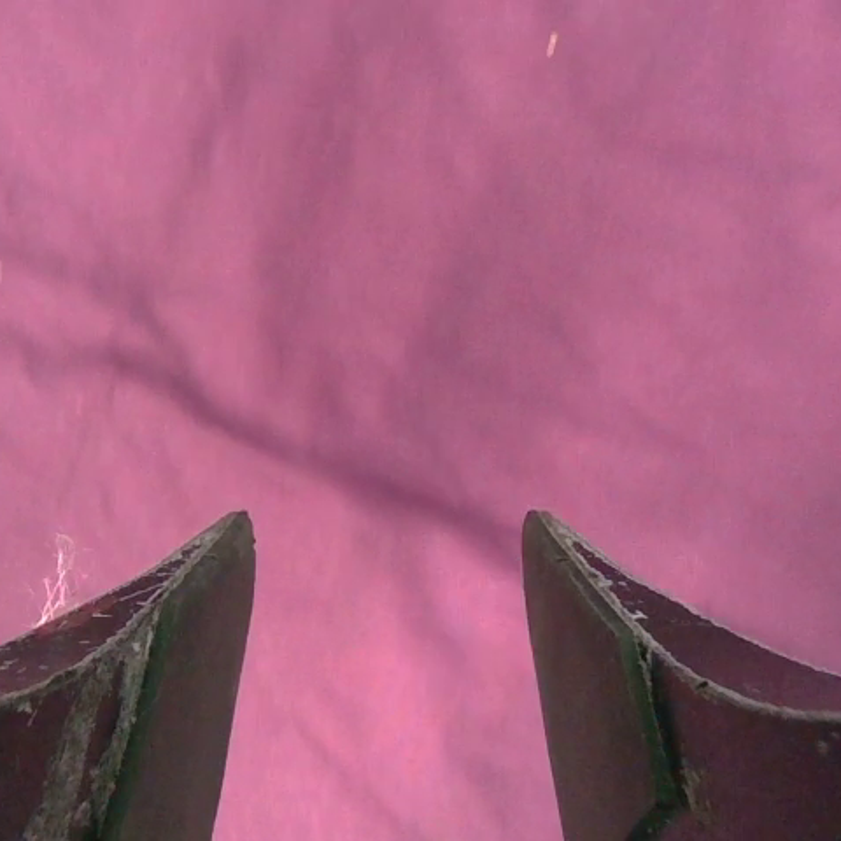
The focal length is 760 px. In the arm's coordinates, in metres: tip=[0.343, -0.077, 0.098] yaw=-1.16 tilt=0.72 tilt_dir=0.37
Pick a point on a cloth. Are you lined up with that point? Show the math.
Cloth: pixel (379, 270)
Going straight down, the gripper lands at: (376, 460)
Gap right in the picture ≈ 0.001 m
Gap up in the picture ≈ 0.056 m
Picture right, in the arm's axes = (cos(yaw), sin(yaw)) = (cos(-1.16), sin(-1.16)) = (0.399, -0.917)
Picture up, in the arm's axes = (-sin(yaw), cos(yaw)) = (0.917, 0.399)
Move = gap right × picture right + gap up × picture up = 0.001 × (0.399, -0.917) + 0.056 × (0.917, 0.399) = (0.052, 0.021) m
Target = tip + move = (0.343, -0.077) + (0.052, 0.021) = (0.395, -0.056) m
Length of the move = √(0.052² + 0.021²) = 0.056 m
Lined up (within 0.02 m)? 0.056 ≥ 0.02, so no
